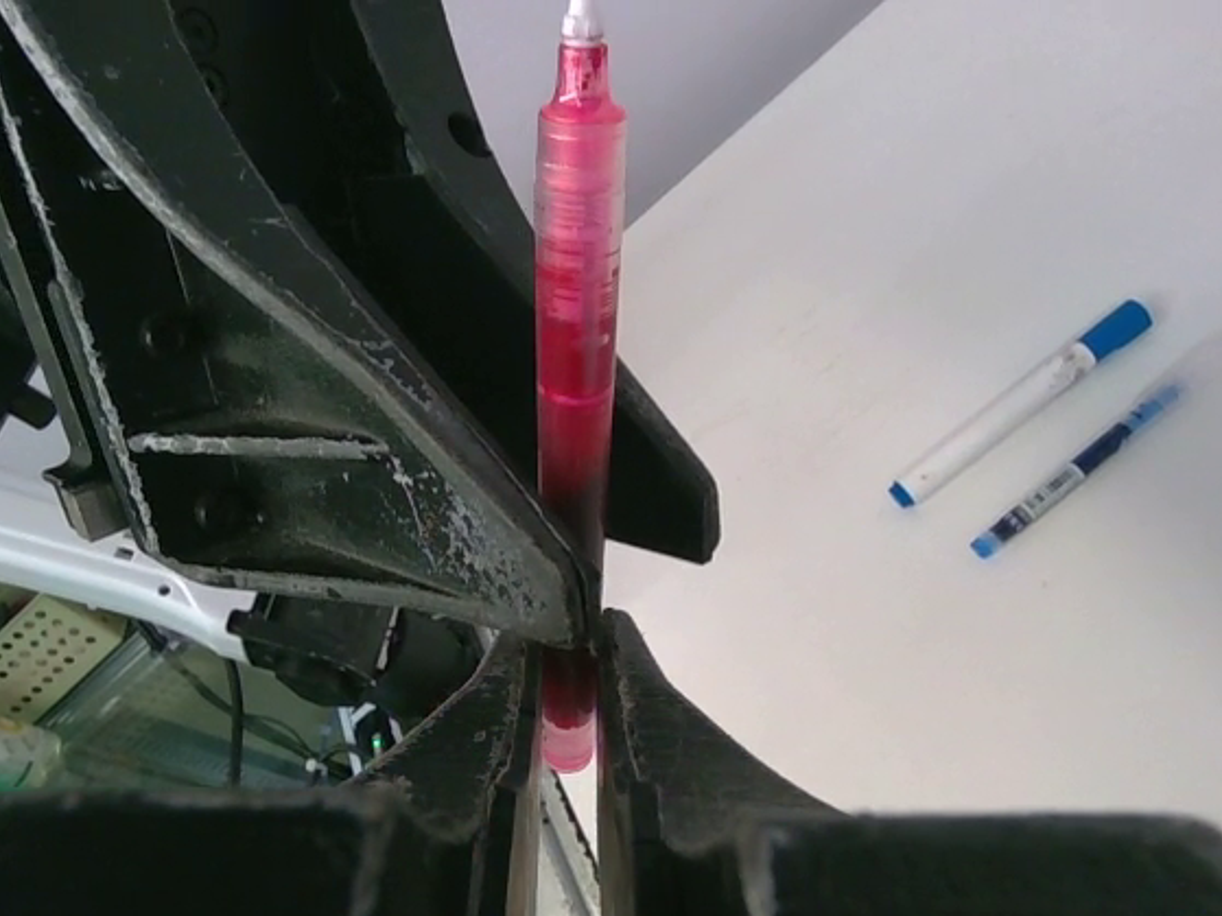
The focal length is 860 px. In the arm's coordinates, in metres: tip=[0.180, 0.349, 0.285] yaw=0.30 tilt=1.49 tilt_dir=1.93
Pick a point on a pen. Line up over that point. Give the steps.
Pen: at (1212, 355)
Where the gripper would land: (573, 621)
Offset right in the picture ≈ 0.162 m
Offset up in the picture ≈ 0.206 m
Picture right, in the arm's axes = (cos(yaw), sin(yaw)) = (cos(0.30), sin(0.30)) = (0.955, 0.296)
Picture up, in the arm's axes = (-sin(yaw), cos(yaw)) = (-0.296, 0.955)
Move = offset right × picture right + offset up × picture up = 0.162 × (0.955, 0.296) + 0.206 × (-0.296, 0.955) = (0.094, 0.245) m
Goal = tip + move = (0.180, 0.349) + (0.094, 0.245) = (0.274, 0.594) m
Length of the move = √(0.094² + 0.245²) = 0.262 m
Lined up before moving (within 0.02 m)? 0.262 ≥ 0.02, so no
